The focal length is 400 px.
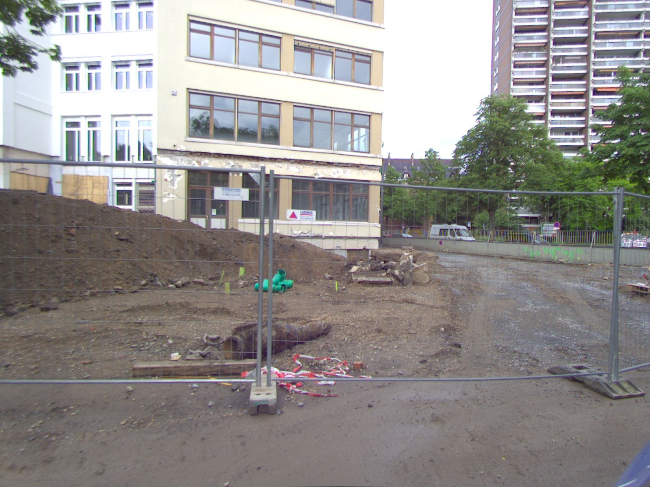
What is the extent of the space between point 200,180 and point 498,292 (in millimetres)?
22557

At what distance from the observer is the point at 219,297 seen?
8.68 metres

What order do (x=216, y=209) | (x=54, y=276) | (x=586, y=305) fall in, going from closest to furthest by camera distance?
(x=54, y=276), (x=586, y=305), (x=216, y=209)

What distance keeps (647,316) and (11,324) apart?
11122mm

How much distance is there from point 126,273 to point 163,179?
44.4 feet

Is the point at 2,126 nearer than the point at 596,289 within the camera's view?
No

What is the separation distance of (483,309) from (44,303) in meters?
8.60

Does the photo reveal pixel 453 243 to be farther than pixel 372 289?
Yes

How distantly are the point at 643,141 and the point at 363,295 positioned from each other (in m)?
20.1

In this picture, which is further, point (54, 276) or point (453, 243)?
point (453, 243)

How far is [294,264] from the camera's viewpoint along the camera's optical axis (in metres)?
13.1

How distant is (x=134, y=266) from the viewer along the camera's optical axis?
10016 mm

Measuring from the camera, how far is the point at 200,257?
12658 mm

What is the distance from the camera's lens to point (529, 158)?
3096 centimetres

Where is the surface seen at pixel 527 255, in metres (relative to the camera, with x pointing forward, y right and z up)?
(25.40, 13.01, -0.72)

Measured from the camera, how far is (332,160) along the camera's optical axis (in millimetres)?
24647

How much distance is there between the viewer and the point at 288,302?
828 cm

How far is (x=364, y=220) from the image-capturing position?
25.8m

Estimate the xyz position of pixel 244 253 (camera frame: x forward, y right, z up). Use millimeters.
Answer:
(12981, -2542, -298)

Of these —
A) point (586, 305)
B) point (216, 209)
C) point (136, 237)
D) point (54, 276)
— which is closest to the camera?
point (54, 276)

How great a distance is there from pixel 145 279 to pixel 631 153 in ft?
82.4

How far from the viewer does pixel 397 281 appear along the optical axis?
11370 mm

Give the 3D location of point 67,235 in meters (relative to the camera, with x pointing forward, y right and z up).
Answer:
(9.51, -5.92, 0.18)
